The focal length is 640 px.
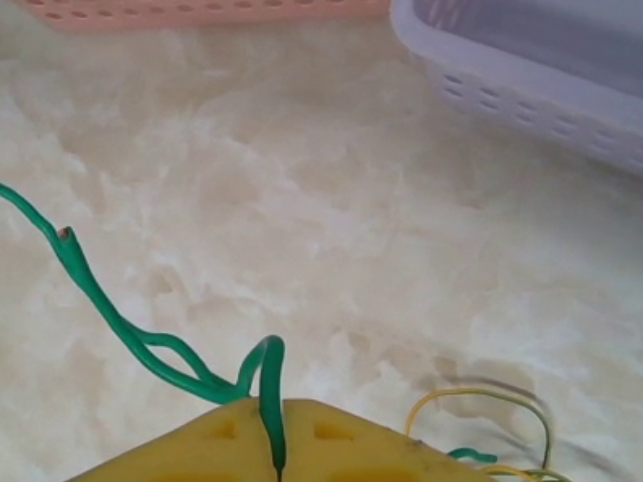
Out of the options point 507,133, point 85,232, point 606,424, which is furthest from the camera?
point 85,232

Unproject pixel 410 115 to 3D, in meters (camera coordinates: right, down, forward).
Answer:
(0.040, -0.057, 0.289)

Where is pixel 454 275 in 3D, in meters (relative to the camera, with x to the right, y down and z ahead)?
(0.055, 0.014, 0.274)

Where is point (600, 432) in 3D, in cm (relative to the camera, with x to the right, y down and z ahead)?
(10.5, 7.2, 25.4)

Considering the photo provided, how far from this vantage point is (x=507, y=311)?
26.7 centimetres

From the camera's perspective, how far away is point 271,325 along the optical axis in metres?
0.285

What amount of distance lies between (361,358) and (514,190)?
96 mm

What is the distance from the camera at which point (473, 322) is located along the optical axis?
26.9 centimetres

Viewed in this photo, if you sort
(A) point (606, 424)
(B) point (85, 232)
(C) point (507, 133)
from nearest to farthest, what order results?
1. (A) point (606, 424)
2. (C) point (507, 133)
3. (B) point (85, 232)

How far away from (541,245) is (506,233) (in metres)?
0.015

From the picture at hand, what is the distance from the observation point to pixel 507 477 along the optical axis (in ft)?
0.841

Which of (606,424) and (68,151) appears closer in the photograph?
(606,424)

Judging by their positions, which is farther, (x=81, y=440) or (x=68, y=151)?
(x=68, y=151)

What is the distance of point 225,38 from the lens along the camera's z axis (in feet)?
1.032

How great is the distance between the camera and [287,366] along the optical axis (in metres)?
0.281

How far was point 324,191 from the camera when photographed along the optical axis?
291 mm

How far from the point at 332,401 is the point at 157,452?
8.06 inches

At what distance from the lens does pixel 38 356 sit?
0.304 metres

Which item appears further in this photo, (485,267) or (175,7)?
(175,7)

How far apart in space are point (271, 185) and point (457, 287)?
0.312 ft

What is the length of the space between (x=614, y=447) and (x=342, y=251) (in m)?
0.128

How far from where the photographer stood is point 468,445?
26.2cm

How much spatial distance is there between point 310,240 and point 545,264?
99mm
